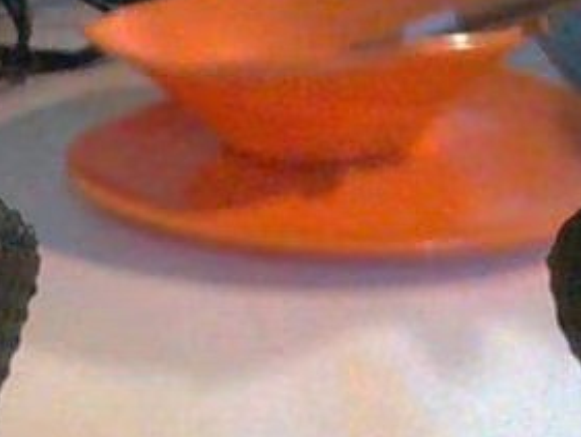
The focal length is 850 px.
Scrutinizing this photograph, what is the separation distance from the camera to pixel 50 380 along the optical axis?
0.766 feet

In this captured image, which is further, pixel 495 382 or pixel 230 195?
pixel 230 195

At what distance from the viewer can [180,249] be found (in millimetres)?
294

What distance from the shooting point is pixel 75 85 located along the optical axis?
0.492 metres

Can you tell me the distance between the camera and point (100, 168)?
0.327 metres

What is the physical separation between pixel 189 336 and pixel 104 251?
65 mm

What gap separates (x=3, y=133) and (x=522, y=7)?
0.262m

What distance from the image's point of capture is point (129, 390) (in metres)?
0.228

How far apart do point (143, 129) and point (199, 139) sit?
0.088ft

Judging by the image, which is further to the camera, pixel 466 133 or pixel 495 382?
pixel 466 133

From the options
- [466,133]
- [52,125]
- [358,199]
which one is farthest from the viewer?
[52,125]

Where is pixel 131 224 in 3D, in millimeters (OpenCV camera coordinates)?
(-60, 2, 312)

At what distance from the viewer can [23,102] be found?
47.0cm

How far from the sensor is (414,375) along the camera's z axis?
22.8 centimetres

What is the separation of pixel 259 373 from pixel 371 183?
118 millimetres

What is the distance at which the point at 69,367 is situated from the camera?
9.37 inches

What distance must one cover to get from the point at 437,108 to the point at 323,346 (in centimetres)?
12.6

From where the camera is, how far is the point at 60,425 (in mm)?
215

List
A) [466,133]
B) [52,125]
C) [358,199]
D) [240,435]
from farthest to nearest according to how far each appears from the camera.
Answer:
[52,125] > [466,133] > [358,199] > [240,435]

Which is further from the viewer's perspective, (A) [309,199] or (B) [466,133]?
(B) [466,133]

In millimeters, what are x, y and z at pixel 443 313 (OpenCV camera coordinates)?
(45, 28, 253)

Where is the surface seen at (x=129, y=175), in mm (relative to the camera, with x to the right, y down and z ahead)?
(-64, -17, 329)

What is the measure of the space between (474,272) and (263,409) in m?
0.091
